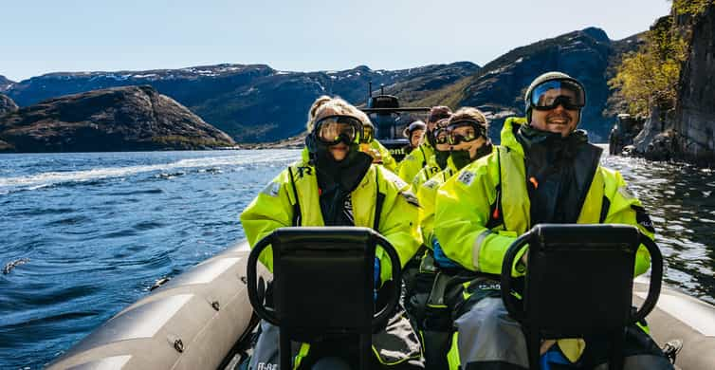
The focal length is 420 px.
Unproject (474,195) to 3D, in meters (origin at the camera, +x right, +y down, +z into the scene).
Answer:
(0.68, 0.06, 2.45)

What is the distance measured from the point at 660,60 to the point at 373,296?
4503cm

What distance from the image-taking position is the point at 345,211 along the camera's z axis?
2.71m

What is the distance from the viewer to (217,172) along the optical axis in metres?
34.2

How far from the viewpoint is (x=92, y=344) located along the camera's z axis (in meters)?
2.67

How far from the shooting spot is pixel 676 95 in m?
27.6

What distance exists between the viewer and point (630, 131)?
42.9m

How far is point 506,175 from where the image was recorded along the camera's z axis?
7.95ft

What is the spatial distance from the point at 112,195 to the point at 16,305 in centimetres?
1487

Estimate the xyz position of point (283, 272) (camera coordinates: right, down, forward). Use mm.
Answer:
(-306, 361, 1742)

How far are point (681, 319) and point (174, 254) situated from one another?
27.6ft

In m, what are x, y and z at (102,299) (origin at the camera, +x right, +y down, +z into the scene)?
(-3.73, 1.67, 6.21)

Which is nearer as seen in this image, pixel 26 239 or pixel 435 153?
pixel 435 153

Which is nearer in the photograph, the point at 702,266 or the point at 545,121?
the point at 545,121

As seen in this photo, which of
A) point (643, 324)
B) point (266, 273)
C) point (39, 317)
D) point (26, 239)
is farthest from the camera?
point (26, 239)

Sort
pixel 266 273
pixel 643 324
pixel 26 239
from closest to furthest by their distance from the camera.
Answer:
pixel 643 324 < pixel 266 273 < pixel 26 239

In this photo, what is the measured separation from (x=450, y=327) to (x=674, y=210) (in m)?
11.7

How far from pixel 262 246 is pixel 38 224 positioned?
14.5 meters

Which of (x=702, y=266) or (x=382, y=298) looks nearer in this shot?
(x=382, y=298)

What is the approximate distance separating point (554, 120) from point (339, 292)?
1.61 meters

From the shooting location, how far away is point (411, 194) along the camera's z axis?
9.34 ft

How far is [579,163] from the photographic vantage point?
7.88ft

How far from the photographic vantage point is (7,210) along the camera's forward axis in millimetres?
15703
